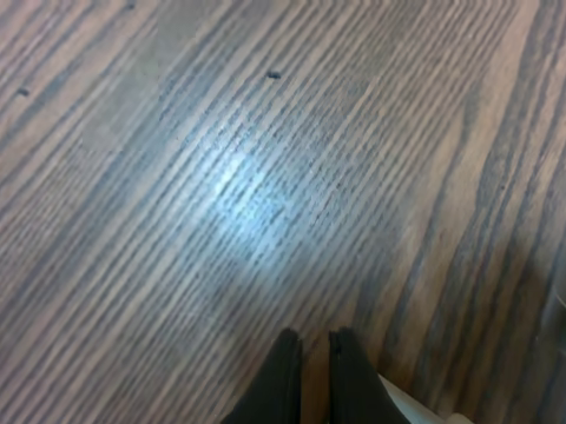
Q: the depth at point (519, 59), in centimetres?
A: 13.4 centimetres
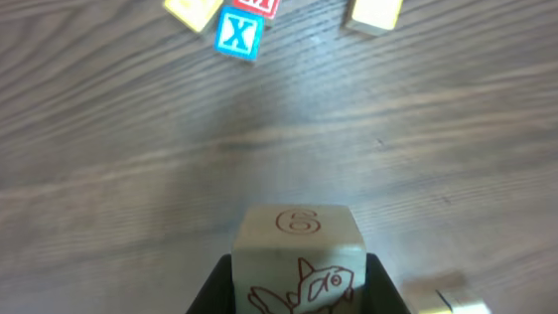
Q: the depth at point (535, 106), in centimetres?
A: 27.0 centimetres
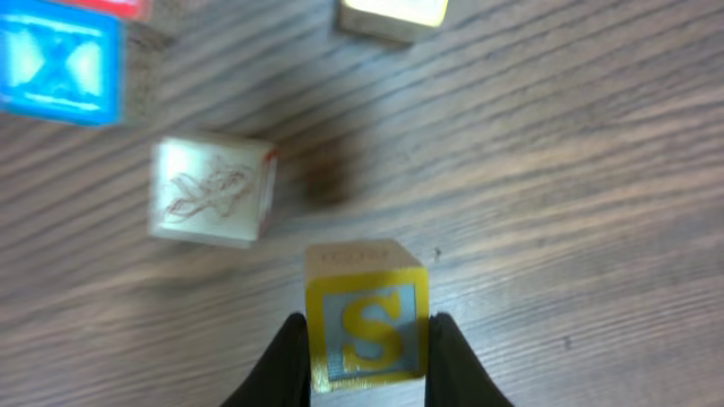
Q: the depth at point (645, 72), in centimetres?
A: 14.8 centimetres
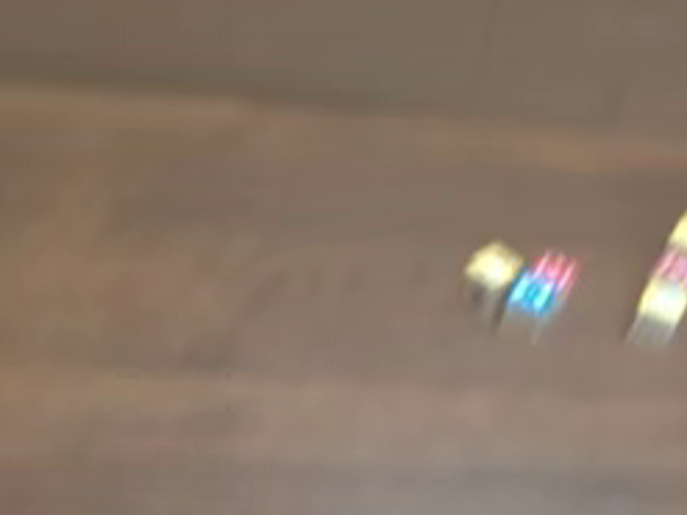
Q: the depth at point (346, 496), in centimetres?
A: 55.4 centimetres
